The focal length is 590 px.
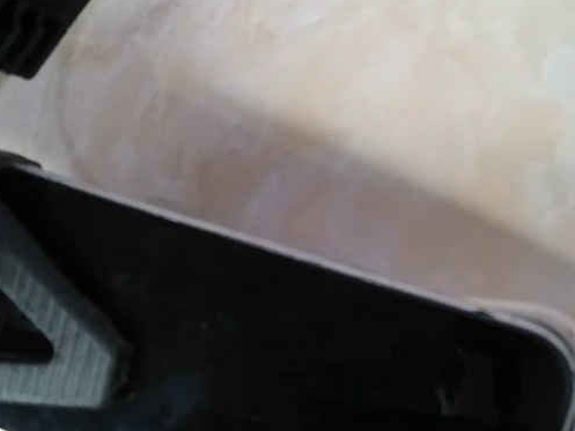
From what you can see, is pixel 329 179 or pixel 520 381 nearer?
pixel 520 381

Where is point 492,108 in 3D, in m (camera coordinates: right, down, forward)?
(0.046, -0.024, 0.128)

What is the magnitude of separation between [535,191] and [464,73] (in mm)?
35

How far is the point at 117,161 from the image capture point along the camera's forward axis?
0.723ft

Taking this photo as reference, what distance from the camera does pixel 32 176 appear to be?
0.14 metres

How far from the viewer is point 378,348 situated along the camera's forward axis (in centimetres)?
10.6

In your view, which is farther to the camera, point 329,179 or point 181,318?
point 329,179

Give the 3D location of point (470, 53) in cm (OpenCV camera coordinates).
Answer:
(4.4, -3.9, 13.5)

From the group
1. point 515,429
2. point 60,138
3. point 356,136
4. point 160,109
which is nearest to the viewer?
point 515,429

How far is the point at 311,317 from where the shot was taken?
0.11m

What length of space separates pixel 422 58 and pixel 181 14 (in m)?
0.11

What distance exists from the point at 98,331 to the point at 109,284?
0.037 feet

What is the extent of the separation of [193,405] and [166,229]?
3.7 cm

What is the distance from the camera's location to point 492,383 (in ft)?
0.33

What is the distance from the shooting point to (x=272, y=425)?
112 millimetres

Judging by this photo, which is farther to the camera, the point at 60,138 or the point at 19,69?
the point at 60,138

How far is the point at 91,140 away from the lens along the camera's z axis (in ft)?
0.78

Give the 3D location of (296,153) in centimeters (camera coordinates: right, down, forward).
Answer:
(0.3, -1.7, 16.3)

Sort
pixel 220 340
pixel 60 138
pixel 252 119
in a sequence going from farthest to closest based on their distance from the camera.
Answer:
pixel 60 138, pixel 252 119, pixel 220 340

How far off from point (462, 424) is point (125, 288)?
0.246 feet

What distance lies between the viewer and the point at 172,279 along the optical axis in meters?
0.12

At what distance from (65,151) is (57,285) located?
0.465 feet

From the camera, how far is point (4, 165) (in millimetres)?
138
